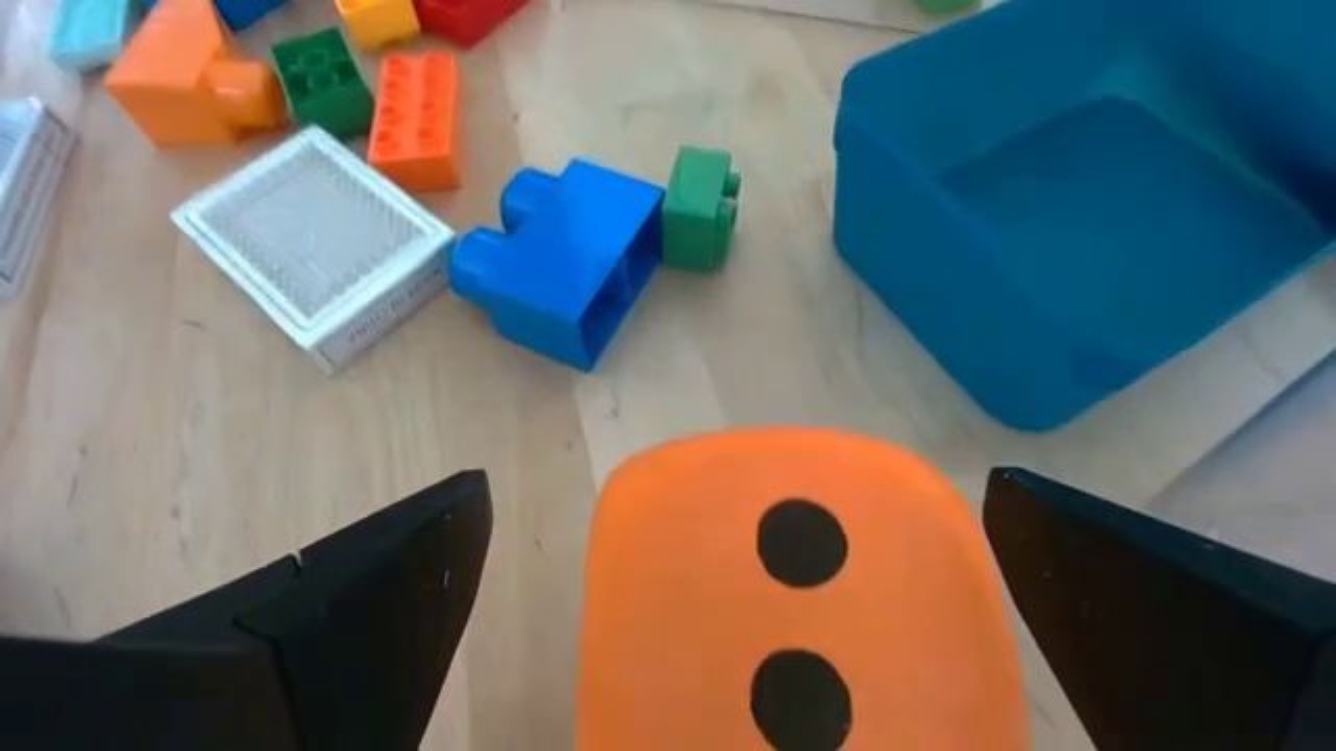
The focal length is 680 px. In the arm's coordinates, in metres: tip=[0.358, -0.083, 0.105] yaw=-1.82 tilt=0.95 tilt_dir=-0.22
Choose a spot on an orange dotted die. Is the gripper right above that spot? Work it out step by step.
Orange dotted die: pixel (794, 595)
Going straight down, the gripper lands at: (732, 540)
Error right in the picture ≈ 0.010 m
Error up in the picture ≈ -0.011 m
Picture right, in the arm's axes = (cos(yaw), sin(yaw)) = (cos(-1.82), sin(-1.82)) = (-0.247, -0.969)
Picture up, in the arm's axes = (-sin(yaw), cos(yaw)) = (0.969, -0.247)
Move = error right × picture right + error up × picture up = 0.010 × (-0.247, -0.969) + (-0.011) × (0.969, -0.247) = (-0.013, -0.007) m
Goal = tip + move = (0.358, -0.083) + (-0.013, -0.007) = (0.345, -0.090) m
Distance to move = √((-0.013)² + (-0.007)²) = 0.015 m
Lined up (within 0.02 m)? 0.015 < 0.02, so yes
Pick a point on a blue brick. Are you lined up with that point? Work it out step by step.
Blue brick: pixel (556, 255)
Going straight down, the gripper lands at: (732, 540)
Error right in the picture ≈ -0.051 m
Error up in the picture ≈ 0.111 m
Picture right, in the arm's axes = (cos(yaw), sin(yaw)) = (cos(-1.82), sin(-1.82)) = (-0.247, -0.969)
Picture up, in the arm's axes = (-sin(yaw), cos(yaw)) = (0.969, -0.247)
Move = error right × picture right + error up × picture up = -0.051 × (-0.247, -0.969) + 0.111 × (0.969, -0.247) = (0.120, 0.022) m
Goal = tip + move = (0.358, -0.083) + (0.120, 0.022) = (0.478, -0.061) m
Distance to move = √(0.120² + 0.022²) = 0.122 m
Lined up (within 0.02 m)? 0.122 ≥ 0.02, so no
